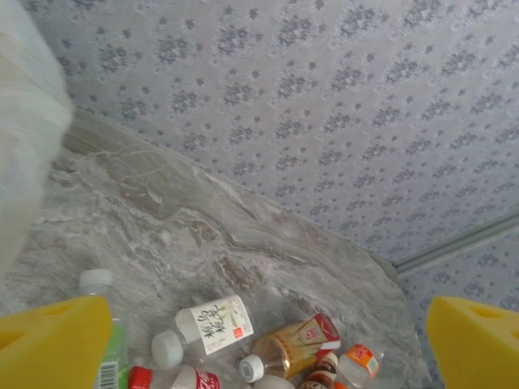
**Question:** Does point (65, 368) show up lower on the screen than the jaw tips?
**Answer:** Yes.

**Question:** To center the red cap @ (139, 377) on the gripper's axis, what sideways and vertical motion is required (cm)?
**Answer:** Shift 13 cm left and 23 cm down.

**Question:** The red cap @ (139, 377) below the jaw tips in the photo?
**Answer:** Yes.

